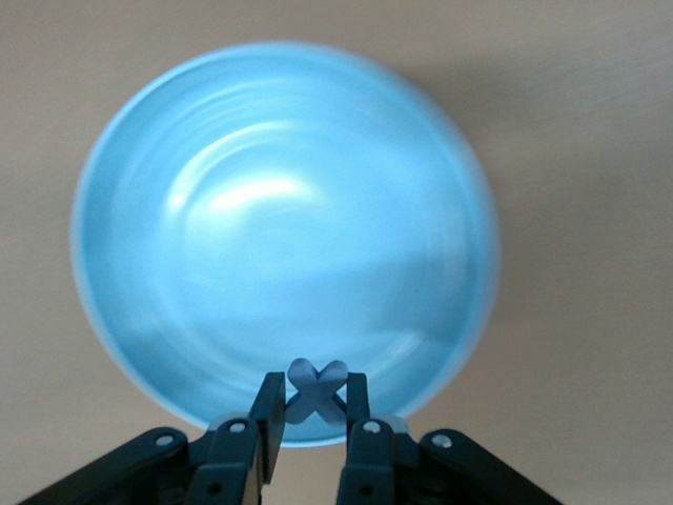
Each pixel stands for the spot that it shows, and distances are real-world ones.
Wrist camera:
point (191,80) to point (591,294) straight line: 22.6 cm
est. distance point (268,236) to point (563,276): 15.7 cm
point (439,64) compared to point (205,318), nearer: point (439,64)
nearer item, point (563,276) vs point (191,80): point (191,80)
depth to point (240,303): 22.3 cm
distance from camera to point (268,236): 21.2 cm
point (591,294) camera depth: 21.8 cm
